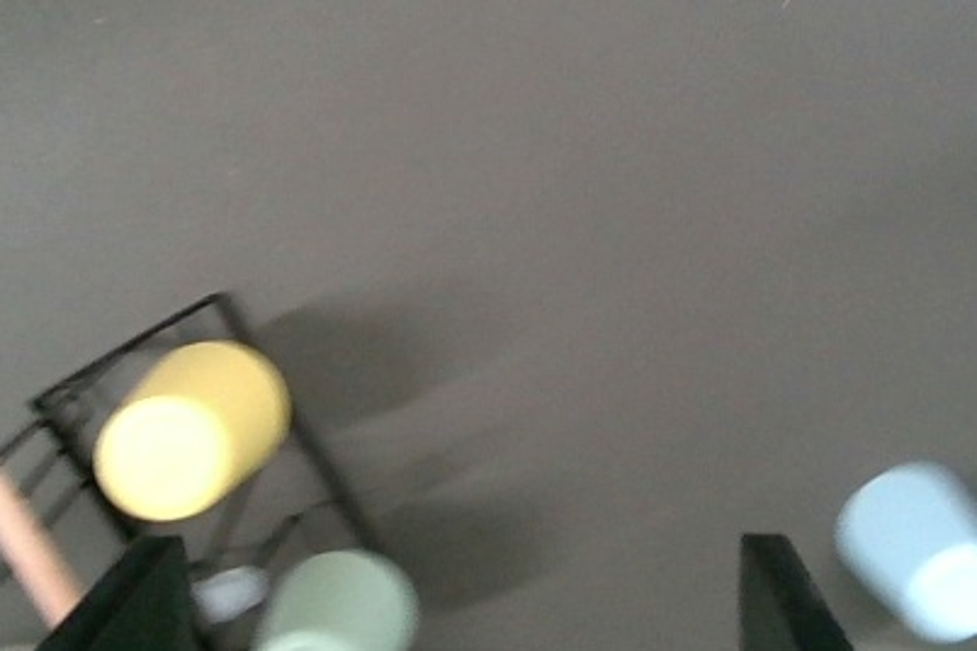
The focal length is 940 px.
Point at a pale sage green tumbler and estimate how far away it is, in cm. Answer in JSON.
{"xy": [336, 632], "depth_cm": 43.9}
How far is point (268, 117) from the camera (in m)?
0.541
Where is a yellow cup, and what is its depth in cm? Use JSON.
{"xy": [205, 416], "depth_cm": 41.9}
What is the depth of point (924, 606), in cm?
51.7
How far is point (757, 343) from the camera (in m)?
0.576
